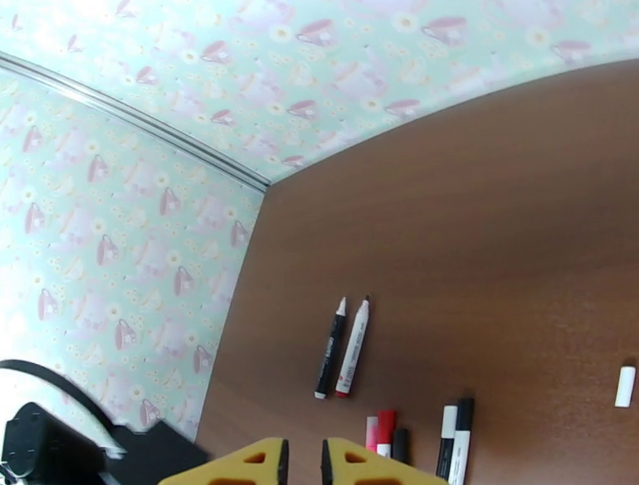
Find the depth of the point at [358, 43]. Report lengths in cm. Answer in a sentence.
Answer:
The depth is 45.2 centimetres.
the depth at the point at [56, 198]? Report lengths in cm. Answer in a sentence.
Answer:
The point at [56, 198] sits about 58.3 centimetres away.
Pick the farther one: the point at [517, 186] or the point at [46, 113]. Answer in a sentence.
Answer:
I'd go with the point at [46, 113].
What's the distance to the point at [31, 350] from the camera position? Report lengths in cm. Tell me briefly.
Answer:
About 50.2 centimetres.
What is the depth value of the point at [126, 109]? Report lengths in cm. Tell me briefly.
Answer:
Estimated at 67.7 centimetres.
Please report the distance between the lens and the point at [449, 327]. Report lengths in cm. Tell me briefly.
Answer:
Depth: 33.7 centimetres.
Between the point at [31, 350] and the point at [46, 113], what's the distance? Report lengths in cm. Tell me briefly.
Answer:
approx 53.0 centimetres
